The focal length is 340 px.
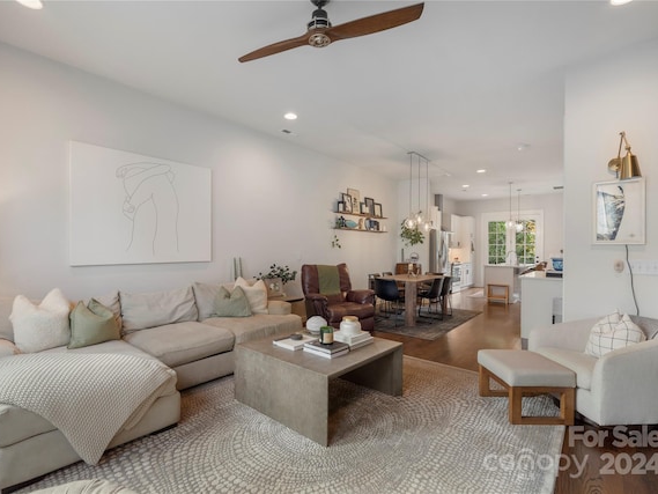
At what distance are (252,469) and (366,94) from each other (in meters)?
3.43

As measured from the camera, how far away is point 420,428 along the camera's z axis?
236 cm

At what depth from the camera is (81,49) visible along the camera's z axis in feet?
9.11

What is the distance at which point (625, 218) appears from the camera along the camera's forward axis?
283cm

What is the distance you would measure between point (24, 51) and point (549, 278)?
575 centimetres

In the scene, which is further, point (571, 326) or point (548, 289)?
point (548, 289)

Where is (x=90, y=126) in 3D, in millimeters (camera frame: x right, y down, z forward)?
(-2287, -1153, 3215)

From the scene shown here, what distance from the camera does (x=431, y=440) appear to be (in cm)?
222

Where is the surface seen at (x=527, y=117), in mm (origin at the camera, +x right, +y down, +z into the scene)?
(2404, -1569, 4239)

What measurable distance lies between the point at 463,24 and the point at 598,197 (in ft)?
5.96

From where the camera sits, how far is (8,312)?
2.52m

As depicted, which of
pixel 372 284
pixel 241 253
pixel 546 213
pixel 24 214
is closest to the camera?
pixel 24 214

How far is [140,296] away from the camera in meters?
3.30

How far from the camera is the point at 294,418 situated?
227 cm

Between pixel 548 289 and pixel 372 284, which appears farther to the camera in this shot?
pixel 372 284

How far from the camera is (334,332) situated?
2833mm

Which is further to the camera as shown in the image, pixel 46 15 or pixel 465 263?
pixel 465 263

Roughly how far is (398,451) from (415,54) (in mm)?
2963

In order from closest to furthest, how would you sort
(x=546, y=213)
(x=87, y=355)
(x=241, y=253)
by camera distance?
(x=87, y=355) → (x=241, y=253) → (x=546, y=213)

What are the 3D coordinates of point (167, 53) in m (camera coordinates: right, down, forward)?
(-1.37, -1.63, 2.85)

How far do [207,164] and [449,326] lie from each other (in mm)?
4230

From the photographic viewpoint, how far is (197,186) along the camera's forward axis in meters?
4.03

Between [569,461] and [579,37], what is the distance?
9.68ft
